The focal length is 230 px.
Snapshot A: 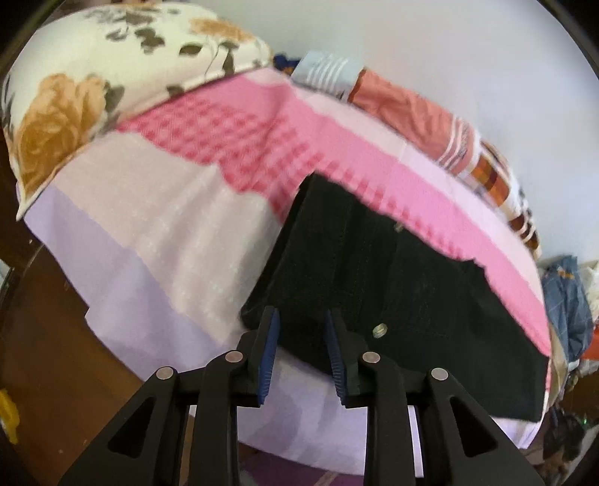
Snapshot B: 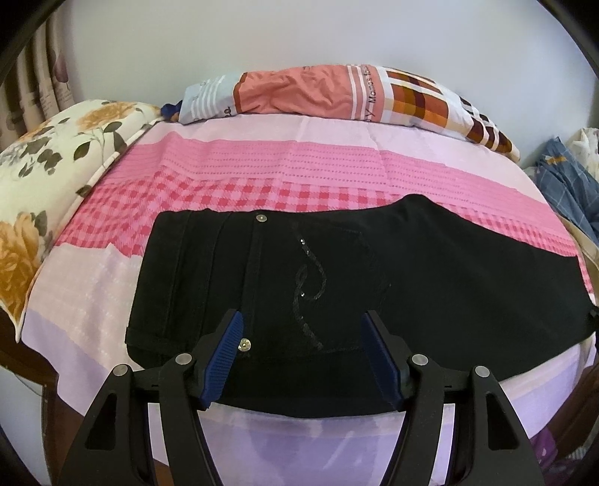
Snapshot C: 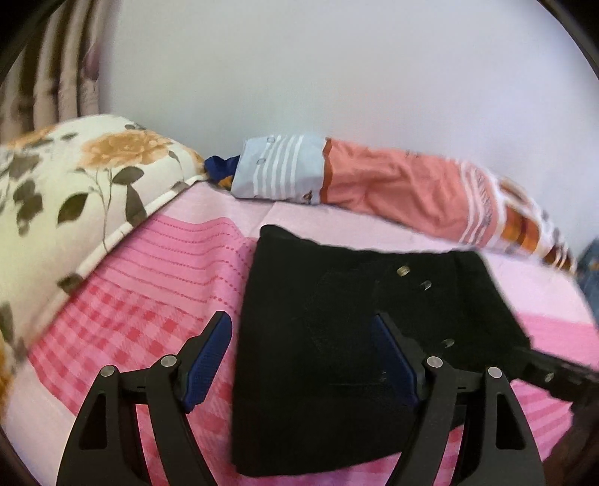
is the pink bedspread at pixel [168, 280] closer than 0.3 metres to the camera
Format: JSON {"value": true}
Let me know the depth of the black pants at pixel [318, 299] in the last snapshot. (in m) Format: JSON {"value_m": 0.193}
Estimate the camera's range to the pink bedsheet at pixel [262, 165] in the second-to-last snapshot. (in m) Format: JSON {"value_m": 0.341}
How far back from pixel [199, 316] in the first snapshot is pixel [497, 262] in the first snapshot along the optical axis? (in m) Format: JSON {"value_m": 0.216}
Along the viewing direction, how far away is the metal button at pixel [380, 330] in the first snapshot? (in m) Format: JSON {"value_m": 0.174}
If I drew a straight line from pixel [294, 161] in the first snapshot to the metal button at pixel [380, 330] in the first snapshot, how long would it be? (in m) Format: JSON {"value_m": 0.227}
